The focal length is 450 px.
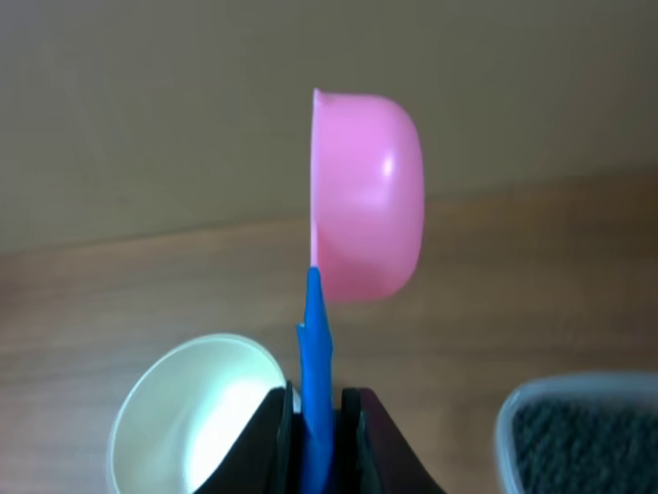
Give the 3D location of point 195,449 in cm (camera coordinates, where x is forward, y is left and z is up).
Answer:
(43.6, 13.2, -20.0)

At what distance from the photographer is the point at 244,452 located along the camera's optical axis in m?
0.066

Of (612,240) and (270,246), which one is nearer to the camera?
(612,240)

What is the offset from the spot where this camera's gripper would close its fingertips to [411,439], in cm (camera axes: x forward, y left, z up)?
(33.1, -8.1, -15.0)

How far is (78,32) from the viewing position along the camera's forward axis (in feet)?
1.528

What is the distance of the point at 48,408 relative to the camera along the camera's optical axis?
56.3cm

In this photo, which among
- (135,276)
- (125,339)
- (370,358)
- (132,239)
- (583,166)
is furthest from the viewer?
(132,239)

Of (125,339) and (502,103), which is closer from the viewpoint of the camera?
(502,103)

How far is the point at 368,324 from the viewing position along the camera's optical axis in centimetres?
51.6

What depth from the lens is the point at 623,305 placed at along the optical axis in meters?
0.453

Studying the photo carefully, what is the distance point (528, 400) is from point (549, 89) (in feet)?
1.077

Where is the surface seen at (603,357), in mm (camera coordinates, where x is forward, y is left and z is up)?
(427, -264, -106)

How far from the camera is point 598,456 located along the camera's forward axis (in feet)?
1.099

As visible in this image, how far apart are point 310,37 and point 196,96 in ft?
0.509

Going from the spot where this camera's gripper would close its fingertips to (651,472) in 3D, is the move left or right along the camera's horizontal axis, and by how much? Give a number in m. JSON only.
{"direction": "right", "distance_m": 0.242}

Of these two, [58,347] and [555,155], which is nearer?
[555,155]

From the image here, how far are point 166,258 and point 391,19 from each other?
46.4 cm

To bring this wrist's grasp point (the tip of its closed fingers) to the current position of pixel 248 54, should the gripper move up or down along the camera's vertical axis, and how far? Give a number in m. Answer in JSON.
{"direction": "up", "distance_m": 0.241}

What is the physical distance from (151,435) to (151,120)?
0.366m

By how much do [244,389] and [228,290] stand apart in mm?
185

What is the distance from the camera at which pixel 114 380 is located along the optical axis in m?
0.562

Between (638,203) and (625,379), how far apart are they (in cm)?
27.1

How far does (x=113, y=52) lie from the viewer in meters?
0.481

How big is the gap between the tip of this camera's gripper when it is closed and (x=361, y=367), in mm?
404

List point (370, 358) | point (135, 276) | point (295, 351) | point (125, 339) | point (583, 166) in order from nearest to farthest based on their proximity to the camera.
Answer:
point (370, 358), point (295, 351), point (583, 166), point (125, 339), point (135, 276)

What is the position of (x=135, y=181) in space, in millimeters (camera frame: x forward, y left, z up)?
(637, 280, 94)

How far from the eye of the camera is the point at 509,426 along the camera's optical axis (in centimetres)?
34.6
